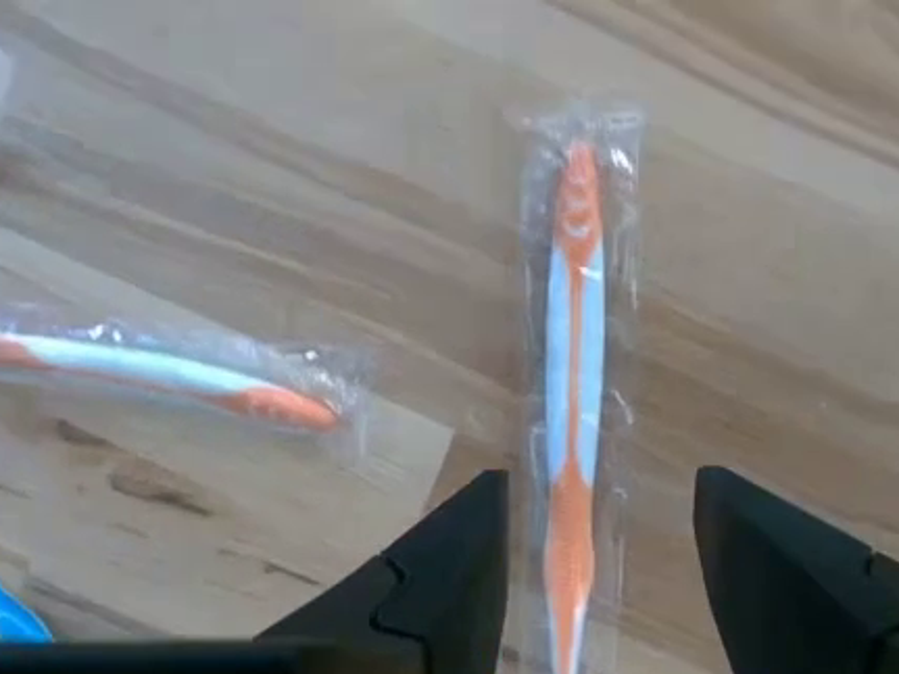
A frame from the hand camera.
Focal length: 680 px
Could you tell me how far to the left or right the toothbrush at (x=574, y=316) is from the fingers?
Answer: left by 0.2 in
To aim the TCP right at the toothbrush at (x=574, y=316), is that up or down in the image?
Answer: up
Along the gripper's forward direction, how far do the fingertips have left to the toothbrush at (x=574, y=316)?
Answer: 2.6 in
